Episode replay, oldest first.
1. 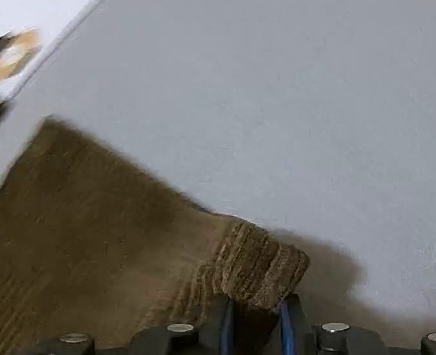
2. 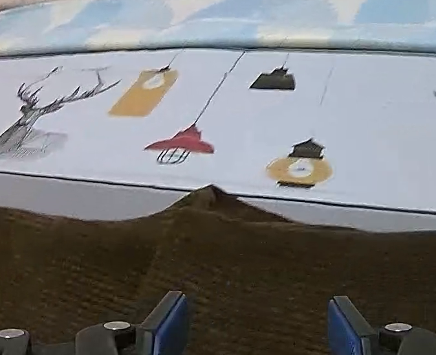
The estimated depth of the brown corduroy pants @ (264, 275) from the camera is 30.9 cm.
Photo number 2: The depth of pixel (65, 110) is 64.3 cm.
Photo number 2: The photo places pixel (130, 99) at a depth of 63.3 cm.
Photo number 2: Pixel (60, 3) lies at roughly 104.0 cm from the camera.
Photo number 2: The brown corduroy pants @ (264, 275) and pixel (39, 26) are 86.2 cm apart.
